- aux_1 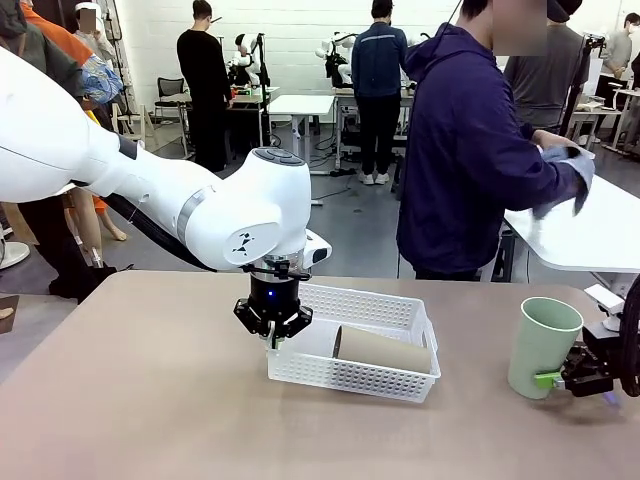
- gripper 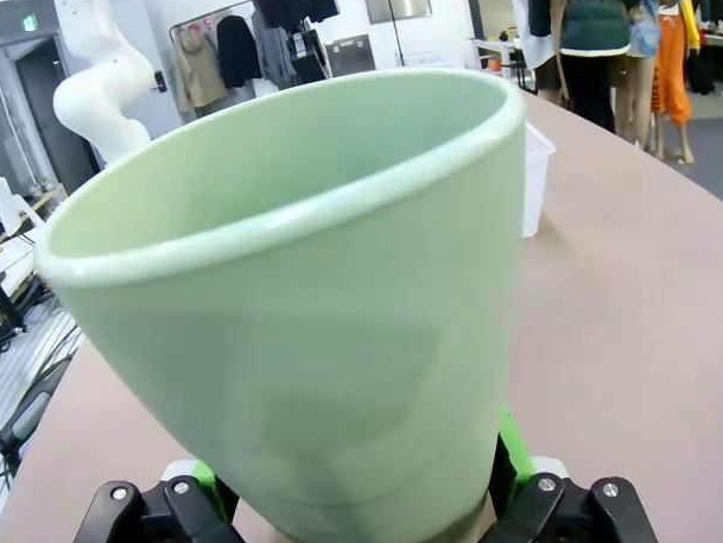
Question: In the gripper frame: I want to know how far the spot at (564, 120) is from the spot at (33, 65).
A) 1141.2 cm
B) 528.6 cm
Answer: B)

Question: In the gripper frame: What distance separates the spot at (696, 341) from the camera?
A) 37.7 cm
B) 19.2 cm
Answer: B)

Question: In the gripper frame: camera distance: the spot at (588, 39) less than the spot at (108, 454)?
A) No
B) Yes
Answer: A)

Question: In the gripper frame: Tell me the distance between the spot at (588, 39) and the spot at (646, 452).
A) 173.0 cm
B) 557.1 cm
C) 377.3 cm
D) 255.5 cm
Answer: A)

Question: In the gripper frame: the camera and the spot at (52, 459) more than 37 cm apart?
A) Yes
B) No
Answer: B)

